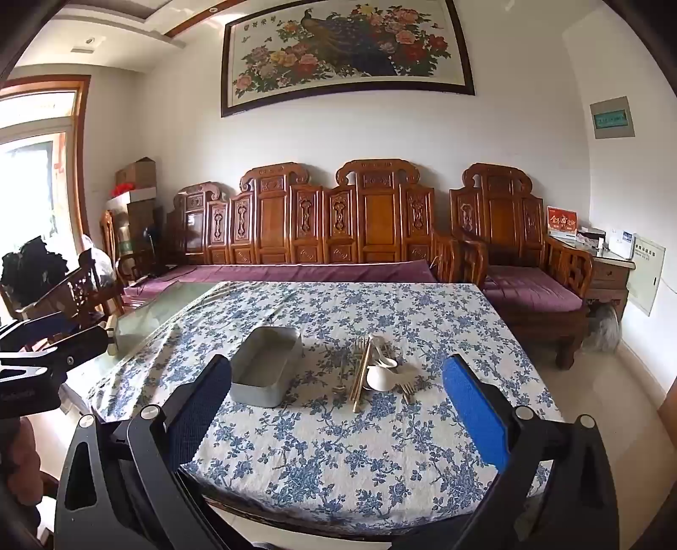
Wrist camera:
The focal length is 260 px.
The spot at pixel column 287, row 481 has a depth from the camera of 29.4 cm.
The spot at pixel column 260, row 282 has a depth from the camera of 105.2 cm.
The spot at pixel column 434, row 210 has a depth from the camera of 148.9 cm.
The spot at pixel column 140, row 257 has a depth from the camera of 160.8 cm.
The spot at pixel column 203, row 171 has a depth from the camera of 175.1 cm.
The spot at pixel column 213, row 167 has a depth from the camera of 172.5 cm.
